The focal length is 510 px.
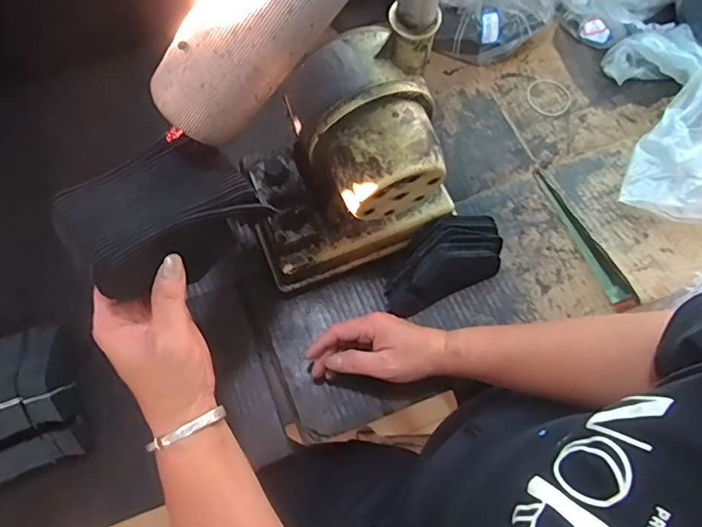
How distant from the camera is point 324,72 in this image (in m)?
0.43

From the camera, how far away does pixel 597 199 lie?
61.4 centimetres

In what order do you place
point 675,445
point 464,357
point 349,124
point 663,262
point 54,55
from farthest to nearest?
point 54,55
point 663,262
point 464,357
point 349,124
point 675,445

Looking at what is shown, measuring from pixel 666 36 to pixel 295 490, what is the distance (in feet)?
2.29

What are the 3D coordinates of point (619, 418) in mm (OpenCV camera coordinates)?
(157, 91, 310)

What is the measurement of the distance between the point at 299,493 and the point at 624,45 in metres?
0.66

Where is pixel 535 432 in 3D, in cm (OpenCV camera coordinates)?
(14.3, 13.2, 40.6)

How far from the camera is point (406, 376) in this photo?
1.622 feet

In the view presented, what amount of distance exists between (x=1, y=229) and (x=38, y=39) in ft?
0.81

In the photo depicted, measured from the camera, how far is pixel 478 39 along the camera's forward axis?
647 mm

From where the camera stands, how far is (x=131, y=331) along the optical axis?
327mm

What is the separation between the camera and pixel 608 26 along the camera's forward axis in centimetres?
68.3

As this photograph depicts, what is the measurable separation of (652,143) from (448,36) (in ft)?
0.90

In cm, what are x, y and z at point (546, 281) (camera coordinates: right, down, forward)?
(22.0, 2.1, 59.3)

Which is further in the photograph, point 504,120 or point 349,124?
point 504,120

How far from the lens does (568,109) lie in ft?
2.18

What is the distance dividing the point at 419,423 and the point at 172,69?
1059mm

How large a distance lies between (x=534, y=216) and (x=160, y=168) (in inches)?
17.56

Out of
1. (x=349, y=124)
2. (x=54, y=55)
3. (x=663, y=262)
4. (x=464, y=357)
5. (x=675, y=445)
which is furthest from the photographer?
(x=54, y=55)

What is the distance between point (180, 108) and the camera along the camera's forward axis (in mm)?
304

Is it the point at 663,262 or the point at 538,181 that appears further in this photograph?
the point at 538,181

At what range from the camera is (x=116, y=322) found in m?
0.33

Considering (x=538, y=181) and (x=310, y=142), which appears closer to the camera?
(x=310, y=142)
